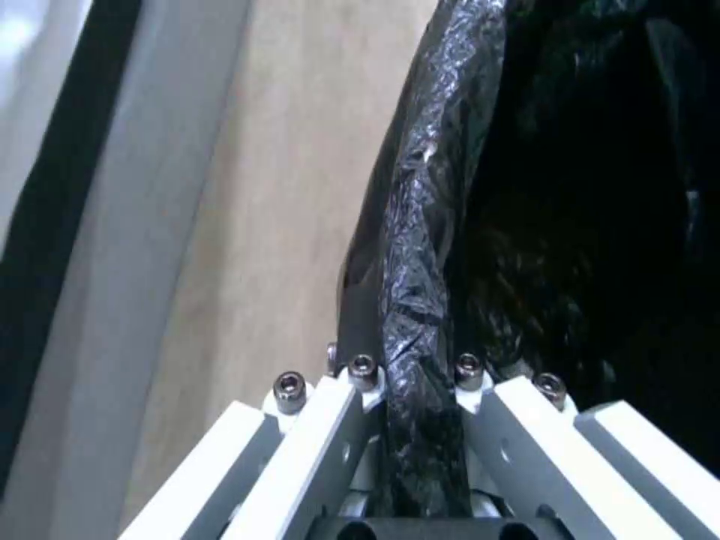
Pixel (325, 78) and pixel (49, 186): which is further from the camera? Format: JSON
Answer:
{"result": "pixel (325, 78)"}
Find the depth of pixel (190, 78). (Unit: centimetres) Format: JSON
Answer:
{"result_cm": 55.4}
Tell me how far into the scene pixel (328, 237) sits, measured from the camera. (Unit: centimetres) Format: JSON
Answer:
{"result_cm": 52.0}
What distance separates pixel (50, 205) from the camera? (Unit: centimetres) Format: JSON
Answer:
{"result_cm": 32.0}
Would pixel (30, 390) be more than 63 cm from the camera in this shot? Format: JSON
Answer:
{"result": false}
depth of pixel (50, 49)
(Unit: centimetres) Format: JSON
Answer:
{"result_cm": 29.2}
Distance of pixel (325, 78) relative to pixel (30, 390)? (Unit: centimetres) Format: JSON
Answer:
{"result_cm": 50.8}
